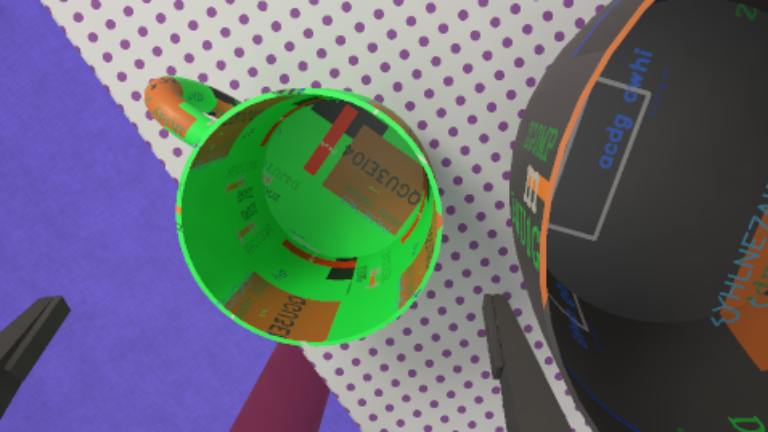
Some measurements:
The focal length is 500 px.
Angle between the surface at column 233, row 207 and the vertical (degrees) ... 3
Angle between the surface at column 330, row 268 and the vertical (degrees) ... 6
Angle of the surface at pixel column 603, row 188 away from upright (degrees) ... 90
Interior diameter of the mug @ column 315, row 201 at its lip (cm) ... 7.2
